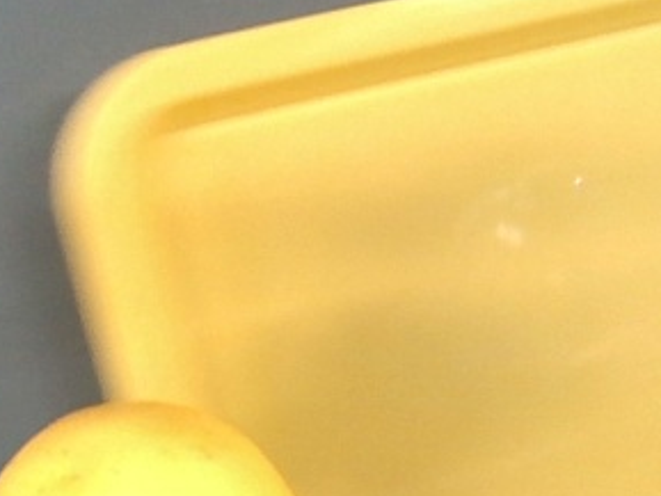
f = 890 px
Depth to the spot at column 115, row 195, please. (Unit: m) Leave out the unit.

0.254

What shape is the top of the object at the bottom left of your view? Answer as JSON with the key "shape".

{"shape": "rounded"}

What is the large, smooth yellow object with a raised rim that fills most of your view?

It looks like a yellow tray.

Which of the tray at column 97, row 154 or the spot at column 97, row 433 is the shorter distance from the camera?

spot at column 97, row 433

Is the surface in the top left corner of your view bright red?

No, the surface in the top left corner is grey.

